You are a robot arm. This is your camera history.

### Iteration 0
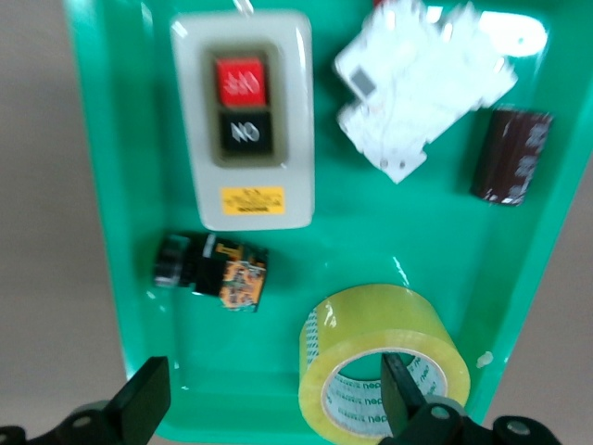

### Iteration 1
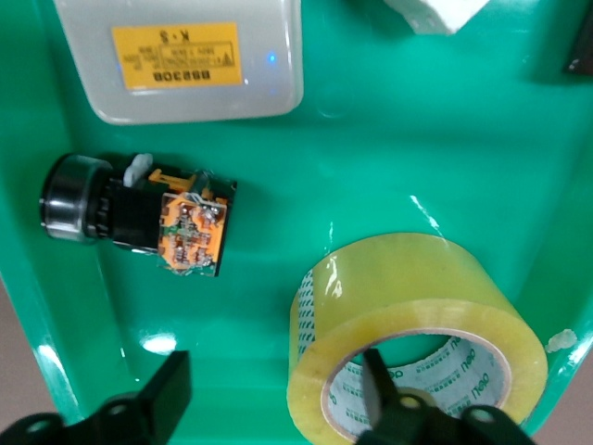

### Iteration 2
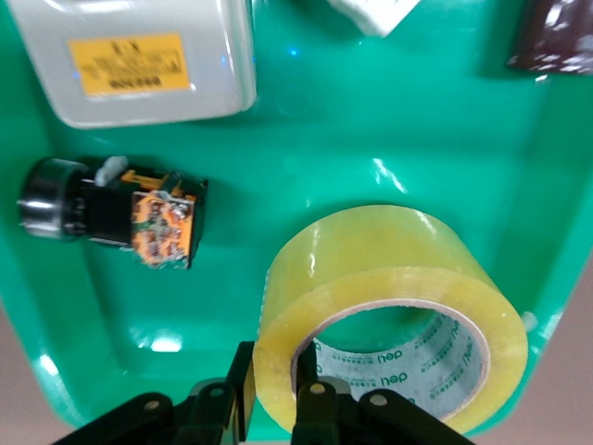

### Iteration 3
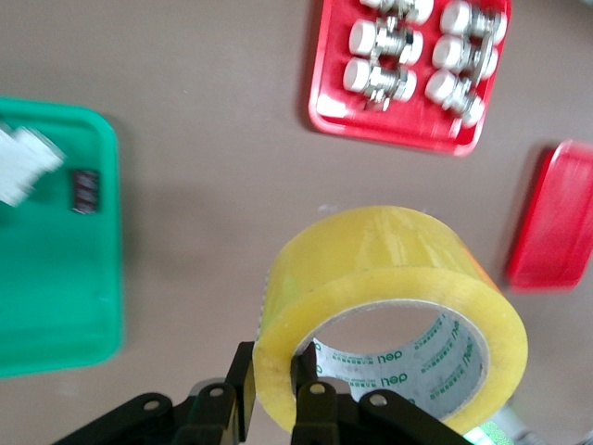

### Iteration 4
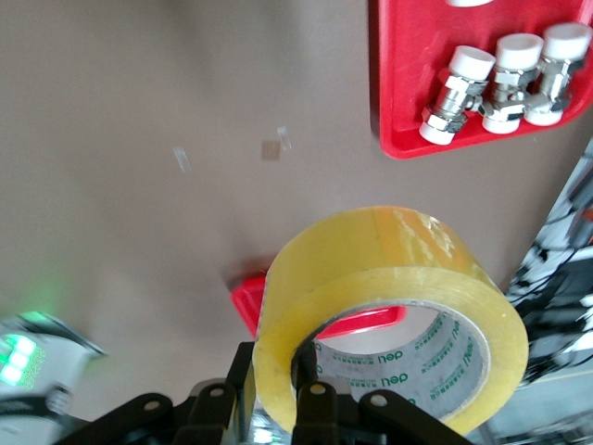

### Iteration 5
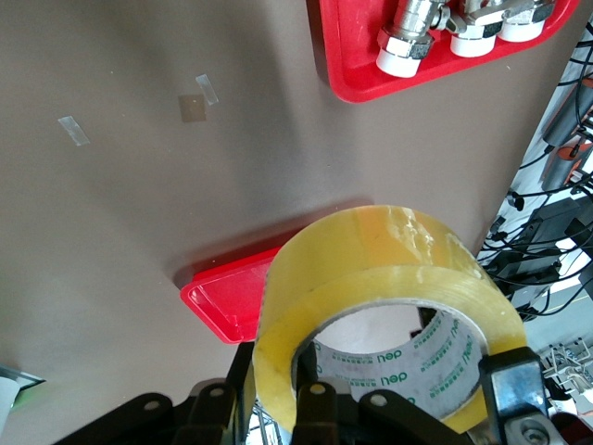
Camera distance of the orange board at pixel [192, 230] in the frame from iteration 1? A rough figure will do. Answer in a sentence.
Relative to the camera, the orange board at pixel [192, 230] in the frame from iteration 1 sits at a depth of 14cm.
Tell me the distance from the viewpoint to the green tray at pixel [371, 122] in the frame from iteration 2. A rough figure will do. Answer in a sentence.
The distance between the lens and the green tray at pixel [371, 122] in the frame from iteration 2 is 16cm.
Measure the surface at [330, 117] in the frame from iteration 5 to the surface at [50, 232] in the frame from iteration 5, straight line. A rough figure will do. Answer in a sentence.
The segment joining the surface at [330, 117] in the frame from iteration 5 and the surface at [50, 232] in the frame from iteration 5 has a length of 35cm.
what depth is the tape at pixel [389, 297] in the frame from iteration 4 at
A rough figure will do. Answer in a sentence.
The depth at the tape at pixel [389, 297] in the frame from iteration 4 is 13cm.
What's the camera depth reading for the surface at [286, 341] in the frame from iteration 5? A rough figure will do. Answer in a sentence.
The camera is separated from the surface at [286, 341] in the frame from iteration 5 by 13cm.
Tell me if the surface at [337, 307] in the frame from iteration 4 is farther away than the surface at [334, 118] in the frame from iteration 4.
no
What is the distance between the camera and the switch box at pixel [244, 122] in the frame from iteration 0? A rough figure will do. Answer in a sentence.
The switch box at pixel [244, 122] in the frame from iteration 0 lies at roughly 16cm from the camera.
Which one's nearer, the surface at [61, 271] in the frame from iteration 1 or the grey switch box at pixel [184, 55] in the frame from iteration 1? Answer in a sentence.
Between the surface at [61, 271] in the frame from iteration 1 and the grey switch box at pixel [184, 55] in the frame from iteration 1, the lens is nearest to the grey switch box at pixel [184, 55] in the frame from iteration 1.
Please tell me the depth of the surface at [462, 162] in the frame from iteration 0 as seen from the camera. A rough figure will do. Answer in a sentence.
From where the picture was taken, the surface at [462, 162] in the frame from iteration 0 is about 22cm away.
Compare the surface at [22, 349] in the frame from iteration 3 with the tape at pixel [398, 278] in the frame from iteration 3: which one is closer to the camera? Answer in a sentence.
From the camera's viewpoint, the closer of the surface at [22, 349] in the frame from iteration 3 and the tape at pixel [398, 278] in the frame from iteration 3 is the tape at pixel [398, 278] in the frame from iteration 3.
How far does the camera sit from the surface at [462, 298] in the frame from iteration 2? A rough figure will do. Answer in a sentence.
The distance from the camera to the surface at [462, 298] in the frame from iteration 2 is 13cm.
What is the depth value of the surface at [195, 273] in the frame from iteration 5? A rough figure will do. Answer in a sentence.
The distance from the camera to the surface at [195, 273] in the frame from iteration 5 comes out to 55cm.
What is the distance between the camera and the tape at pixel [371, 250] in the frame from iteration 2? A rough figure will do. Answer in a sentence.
From where the picture was taken, the tape at pixel [371, 250] in the frame from iteration 2 is about 14cm away.
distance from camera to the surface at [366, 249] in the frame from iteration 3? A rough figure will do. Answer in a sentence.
The camera is separated from the surface at [366, 249] in the frame from iteration 3 by 14cm.
